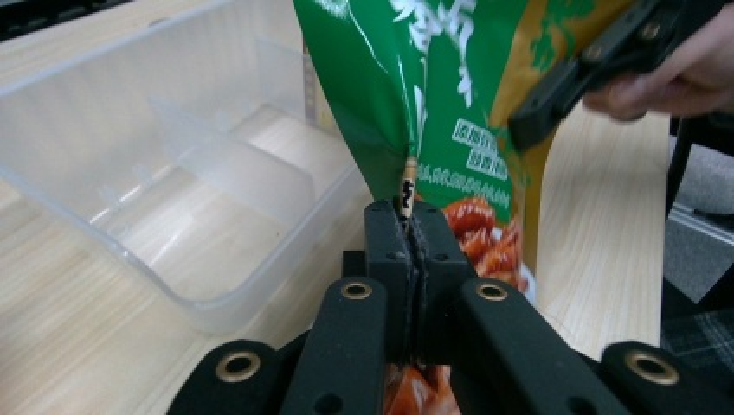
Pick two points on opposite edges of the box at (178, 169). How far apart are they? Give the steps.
True span ≈ 17.6 cm
Endpoints: (125, 40), (242, 323)
Span in pixels = √((242 − 125)² + (323 − 40)²) = 306 px
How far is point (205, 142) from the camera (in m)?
0.230
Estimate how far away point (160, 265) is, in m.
0.225
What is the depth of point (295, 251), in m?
0.210
